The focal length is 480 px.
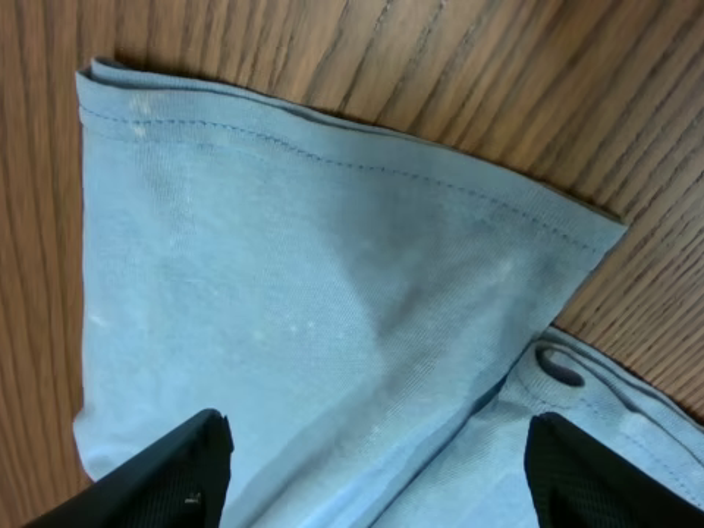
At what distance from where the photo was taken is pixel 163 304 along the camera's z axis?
18.1 cm

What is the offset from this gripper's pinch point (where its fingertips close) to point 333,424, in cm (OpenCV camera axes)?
(-1.2, 2.9, 9.5)

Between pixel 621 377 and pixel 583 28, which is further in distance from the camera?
pixel 621 377

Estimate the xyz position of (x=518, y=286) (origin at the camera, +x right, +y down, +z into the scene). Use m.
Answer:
(0.048, 0.007, 0.134)

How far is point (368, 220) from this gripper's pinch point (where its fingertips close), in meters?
0.063

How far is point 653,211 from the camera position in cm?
11.5

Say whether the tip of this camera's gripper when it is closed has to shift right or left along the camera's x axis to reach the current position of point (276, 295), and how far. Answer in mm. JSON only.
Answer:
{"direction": "left", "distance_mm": 30}

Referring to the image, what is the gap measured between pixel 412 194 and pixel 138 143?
83 millimetres

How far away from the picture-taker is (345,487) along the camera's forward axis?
209mm

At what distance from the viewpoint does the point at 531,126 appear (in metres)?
0.113

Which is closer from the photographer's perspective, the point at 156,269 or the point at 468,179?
the point at 468,179

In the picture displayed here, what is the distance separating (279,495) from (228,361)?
0.082 metres

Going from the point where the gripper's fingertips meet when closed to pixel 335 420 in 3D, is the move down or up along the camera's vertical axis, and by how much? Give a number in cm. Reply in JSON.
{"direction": "down", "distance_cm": 2.7}

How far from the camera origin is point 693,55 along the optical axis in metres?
0.096

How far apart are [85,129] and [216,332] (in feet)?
0.263

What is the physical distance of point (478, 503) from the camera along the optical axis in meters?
0.187

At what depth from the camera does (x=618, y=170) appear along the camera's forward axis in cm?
11.2

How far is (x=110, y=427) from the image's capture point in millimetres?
237

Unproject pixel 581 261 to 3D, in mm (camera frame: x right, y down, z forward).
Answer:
(62, -1, 124)

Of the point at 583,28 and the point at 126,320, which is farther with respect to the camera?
the point at 126,320

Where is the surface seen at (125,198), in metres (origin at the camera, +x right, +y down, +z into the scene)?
(-0.073, -0.021, 0.158)

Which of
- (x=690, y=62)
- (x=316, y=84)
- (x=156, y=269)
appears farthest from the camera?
(x=156, y=269)

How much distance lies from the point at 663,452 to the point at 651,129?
0.105 m

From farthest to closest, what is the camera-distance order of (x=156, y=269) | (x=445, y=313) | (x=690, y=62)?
1. (x=156, y=269)
2. (x=445, y=313)
3. (x=690, y=62)

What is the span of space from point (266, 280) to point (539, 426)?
0.099 meters

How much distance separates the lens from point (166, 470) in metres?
0.073

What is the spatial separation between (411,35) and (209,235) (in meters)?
0.089
